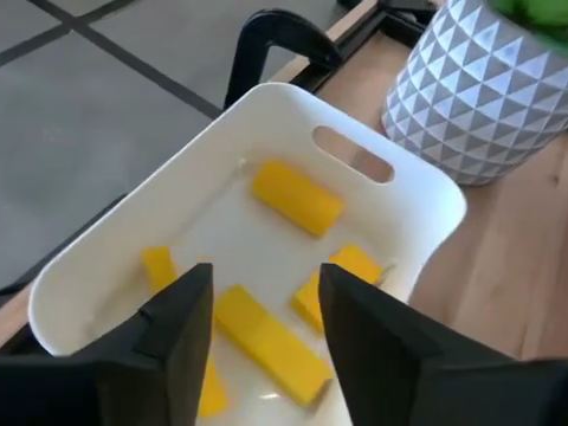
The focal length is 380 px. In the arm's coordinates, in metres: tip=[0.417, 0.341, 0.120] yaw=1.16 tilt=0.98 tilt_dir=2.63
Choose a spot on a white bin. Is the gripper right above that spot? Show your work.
White bin: at (193, 212)
Spot straight below the gripper: (224, 384)
Offset right in the image ≈ -0.024 m
Offset up in the image ≈ 0.104 m
Image right, in the arm's axes = (cos(yaw), sin(yaw)) = (cos(1.16), sin(1.16)) = (0.399, 0.917)
Image up, in the arm's axes = (-sin(yaw), cos(yaw)) = (-0.917, 0.399)
Move = offset right × image right + offset up × image up = -0.024 × (0.399, 0.917) + 0.104 × (-0.917, 0.399) = (-0.105, 0.019) m
New position = tip + move = (0.417, 0.341) + (-0.105, 0.019) = (0.312, 0.360) m
Length of the move = √((-0.105)² + 0.019²) = 0.107 m
Lined up (within 0.02 m)? 0.107 ≥ 0.02, so no
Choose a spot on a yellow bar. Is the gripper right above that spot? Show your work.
Yellow bar: at (298, 370)
Spot straight below the gripper: (224, 384)
Offset right in the image ≈ 0.040 m
Offset up in the image ≈ 0.005 m
Image right, in the arm's axes = (cos(yaw), sin(yaw)) = (cos(1.16), sin(1.16)) = (0.399, 0.917)
Image up, in the arm's axes = (-sin(yaw), cos(yaw)) = (-0.917, 0.399)
Move = offset right × image right + offset up × image up = 0.040 × (0.399, 0.917) + 0.005 × (-0.917, 0.399) = (0.011, 0.039) m
New position = tip + move = (0.417, 0.341) + (0.011, 0.039) = (0.428, 0.380) m
Length of the move = √(0.011² + 0.039²) = 0.041 m
Lined up (within 0.02 m)? 0.041 ≥ 0.02, so no
